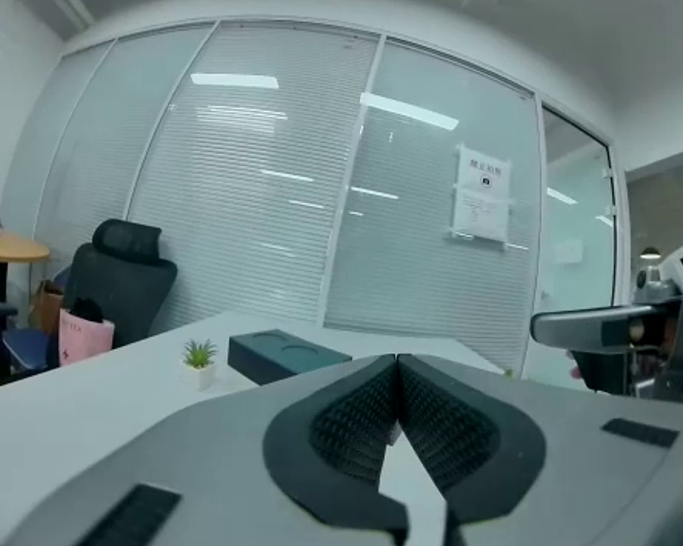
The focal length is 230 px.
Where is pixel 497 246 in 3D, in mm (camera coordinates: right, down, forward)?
(793, -122, 1010)

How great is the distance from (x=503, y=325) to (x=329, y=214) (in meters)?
1.046

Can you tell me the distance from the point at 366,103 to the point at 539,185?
1.107 meters

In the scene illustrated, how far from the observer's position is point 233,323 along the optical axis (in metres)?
0.851

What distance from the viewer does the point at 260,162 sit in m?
1.025

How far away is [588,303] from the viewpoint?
118.3 cm

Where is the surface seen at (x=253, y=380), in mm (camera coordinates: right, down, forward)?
(-194, 230, 488)

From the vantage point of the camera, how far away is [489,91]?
0.979m

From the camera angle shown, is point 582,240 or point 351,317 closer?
point 351,317

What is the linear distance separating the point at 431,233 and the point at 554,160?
1274mm

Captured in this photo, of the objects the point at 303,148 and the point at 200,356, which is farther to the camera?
the point at 303,148

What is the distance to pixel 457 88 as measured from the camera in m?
0.986

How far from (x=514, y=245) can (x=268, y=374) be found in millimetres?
1238

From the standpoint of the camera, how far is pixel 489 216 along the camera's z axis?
0.997 metres

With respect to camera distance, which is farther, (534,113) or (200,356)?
(534,113)

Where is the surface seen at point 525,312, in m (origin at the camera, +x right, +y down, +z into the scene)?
(0.982, 0.249, 1.017)

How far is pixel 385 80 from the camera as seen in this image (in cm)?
99.7

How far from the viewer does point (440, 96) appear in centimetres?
99.1

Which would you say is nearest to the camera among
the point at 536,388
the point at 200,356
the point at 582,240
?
the point at 536,388

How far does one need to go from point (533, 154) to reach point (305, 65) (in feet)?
4.755

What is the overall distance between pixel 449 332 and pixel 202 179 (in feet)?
4.612

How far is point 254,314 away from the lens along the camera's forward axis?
1.035m

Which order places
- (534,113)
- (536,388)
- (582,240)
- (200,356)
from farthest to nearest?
(582,240) > (534,113) > (200,356) > (536,388)
